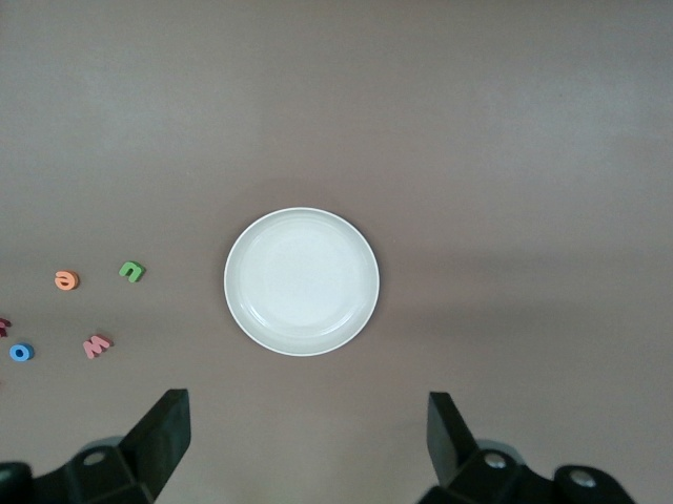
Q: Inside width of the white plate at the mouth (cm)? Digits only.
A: 19
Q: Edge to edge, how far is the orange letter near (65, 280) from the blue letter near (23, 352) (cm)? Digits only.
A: 10
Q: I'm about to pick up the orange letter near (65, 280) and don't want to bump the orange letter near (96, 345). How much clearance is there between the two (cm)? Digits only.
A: 7
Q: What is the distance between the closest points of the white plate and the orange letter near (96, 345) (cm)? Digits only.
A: 18
